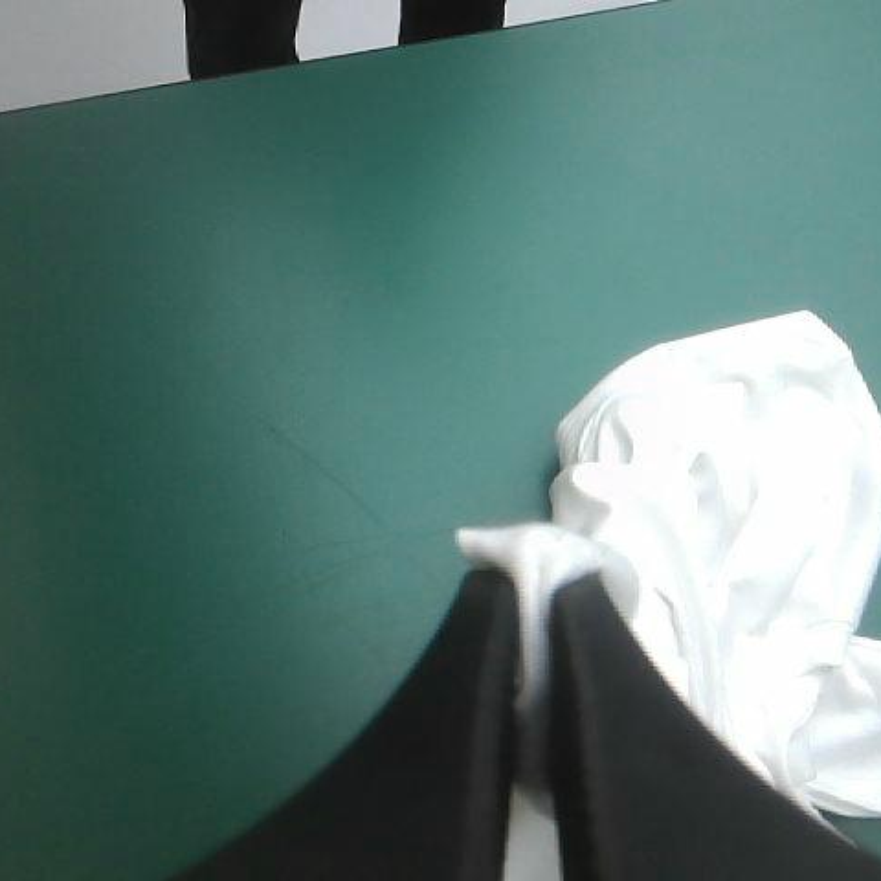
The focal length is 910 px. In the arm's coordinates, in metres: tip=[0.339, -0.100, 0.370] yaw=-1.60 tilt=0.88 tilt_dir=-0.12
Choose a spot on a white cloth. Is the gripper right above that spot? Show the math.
White cloth: pixel (725, 481)
Going straight down, the gripper lands at: (465, 821)
Gap right in the image ≈ 0.114 m
Gap up in the image ≈ 0.134 m
Image right, in the arm's axes = (cos(yaw), sin(yaw)) = (cos(-1.60), sin(-1.60)) = (-0.029, -1.000)
Image up, in the arm's axes = (-sin(yaw), cos(yaw)) = (1.000, -0.029)
Move = gap right * image right + gap up * image up = 0.114 * (-0.029, -1.000) + 0.134 * (1.000, -0.029) = (0.131, -0.118) m
Target = tip + move = (0.339, -0.100) + (0.131, -0.118) = (0.470, -0.218) m
Length of the move = sqrt(0.131^2 + (-0.118)^2) = 0.176 m
Lined up (within 0.02 m)? 0.176 >= 0.02, so no
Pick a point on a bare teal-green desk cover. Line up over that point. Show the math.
Bare teal-green desk cover: pixel (285, 320)
Going straight down, the gripper lands at: (465, 821)
Gap right in the image ≈ -0.099 m
Gap up in the image ≈ 0.240 m
Image right, in the arm's axes = (cos(yaw), sin(yaw)) = (cos(-1.60), sin(-1.60)) = (-0.029, -1.000)
Image up, in the arm's axes = (-sin(yaw), cos(yaw)) = (1.000, -0.029)
Move = gap right * image right + gap up * image up = -0.099 * (-0.029, -1.000) + 0.240 * (1.000, -0.029) = (0.243, 0.092) m
Target = tip + move = (0.339, -0.100) + (0.243, 0.092) = (0.582, -0.008) m
Length of the move = sqrt(0.243^2 + 0.092^2) = 0.260 m
Lined up already (within 0.02 m)? 0.260 >= 0.02, so no
